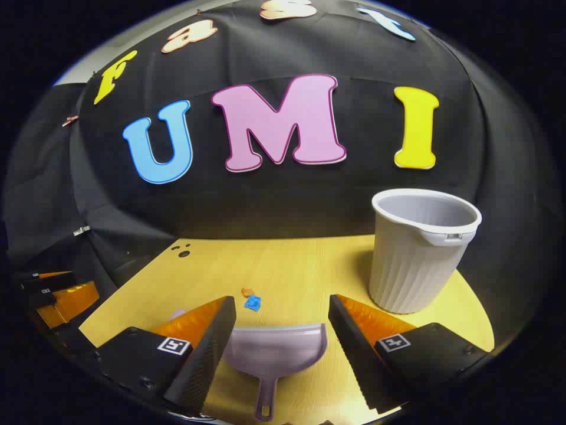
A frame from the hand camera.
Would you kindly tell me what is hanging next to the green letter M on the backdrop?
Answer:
The letter M is actually pink rather than green, and it hangs between a blue U and a yellow I.
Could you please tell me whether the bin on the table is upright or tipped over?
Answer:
It is upright.
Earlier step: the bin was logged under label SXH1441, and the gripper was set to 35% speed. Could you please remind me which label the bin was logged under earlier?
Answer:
The bin was logged under label SXH1441.
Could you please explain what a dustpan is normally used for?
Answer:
A dustpan is normally used to collect dust and debris swept up with a brush or broom.
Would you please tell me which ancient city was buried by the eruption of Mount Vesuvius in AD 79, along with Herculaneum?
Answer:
Pompeii was buried along with Herculaneum by the eruption of Mount Vesuvius in AD 79.
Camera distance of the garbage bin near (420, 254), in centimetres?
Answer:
about 22.9 cm
